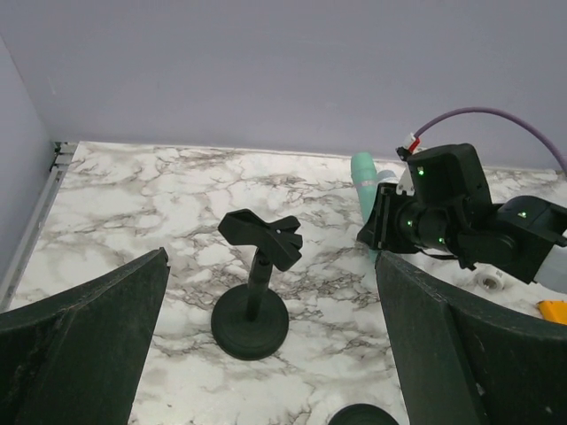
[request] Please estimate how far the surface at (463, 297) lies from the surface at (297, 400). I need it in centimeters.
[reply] 41cm
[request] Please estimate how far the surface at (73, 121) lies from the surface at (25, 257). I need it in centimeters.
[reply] 27cm
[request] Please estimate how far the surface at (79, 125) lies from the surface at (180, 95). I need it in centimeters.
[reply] 21cm
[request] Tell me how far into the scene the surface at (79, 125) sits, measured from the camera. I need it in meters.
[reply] 0.65m
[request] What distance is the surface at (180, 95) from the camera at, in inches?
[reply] 24in
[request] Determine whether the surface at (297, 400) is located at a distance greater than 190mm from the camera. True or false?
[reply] true
